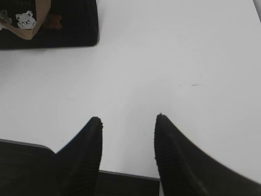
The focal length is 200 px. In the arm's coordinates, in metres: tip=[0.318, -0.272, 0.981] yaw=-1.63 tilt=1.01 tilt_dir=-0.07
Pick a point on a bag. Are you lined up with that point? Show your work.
Bag: pixel (61, 24)
Spot straight below the gripper: (125, 186)
Gap right in the picture ~ -0.123 m
Gap up in the picture ~ 0.280 m
Picture right, in the arm's axes = (cos(yaw), sin(yaw)) = (cos(-1.63), sin(-1.63)) = (-0.059, -0.998)
Picture up, in the arm's axes = (-sin(yaw), cos(yaw)) = (0.998, -0.059)
Move = gap right * picture right + gap up * picture up = -0.123 * (-0.059, -0.998) + 0.280 * (0.998, -0.059) = (0.287, 0.106) m
Target = tip + move = (0.318, -0.272) + (0.287, 0.106) = (0.605, -0.166) m
Distance to move = sqrt(0.287**2 + 0.106**2) = 0.306 m
Lined up (within 0.02 m)? 0.306 >= 0.02, so no
